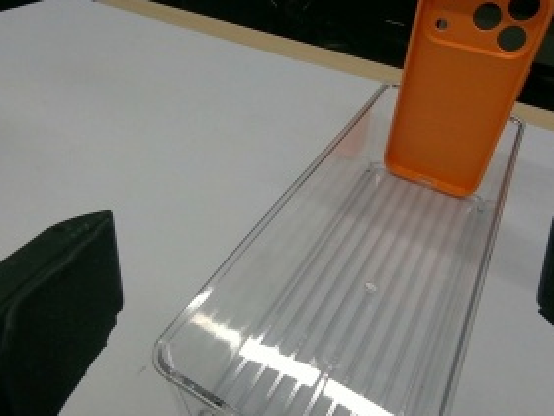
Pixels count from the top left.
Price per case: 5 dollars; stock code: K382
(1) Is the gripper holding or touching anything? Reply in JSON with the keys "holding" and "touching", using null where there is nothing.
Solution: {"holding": null, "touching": null}
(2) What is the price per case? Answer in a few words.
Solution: 5 dollars
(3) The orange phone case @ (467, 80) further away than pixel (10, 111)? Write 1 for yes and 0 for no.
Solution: 0
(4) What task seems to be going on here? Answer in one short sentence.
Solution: The gripper seems to be putting a phone case into a clear bin or taking it out.
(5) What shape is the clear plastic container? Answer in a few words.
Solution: A long rectangle with rounded corners.
